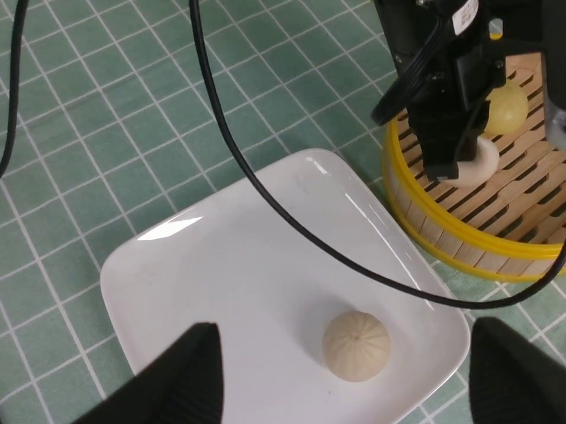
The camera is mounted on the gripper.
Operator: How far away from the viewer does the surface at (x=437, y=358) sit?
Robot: 413 millimeters
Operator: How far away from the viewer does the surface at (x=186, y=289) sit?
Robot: 462 millimeters
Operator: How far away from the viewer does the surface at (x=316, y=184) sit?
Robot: 501 millimeters
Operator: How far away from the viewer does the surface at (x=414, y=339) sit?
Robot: 428 millimeters
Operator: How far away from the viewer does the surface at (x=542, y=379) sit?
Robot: 84 millimeters
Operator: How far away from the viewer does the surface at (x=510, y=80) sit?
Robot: 489 millimeters
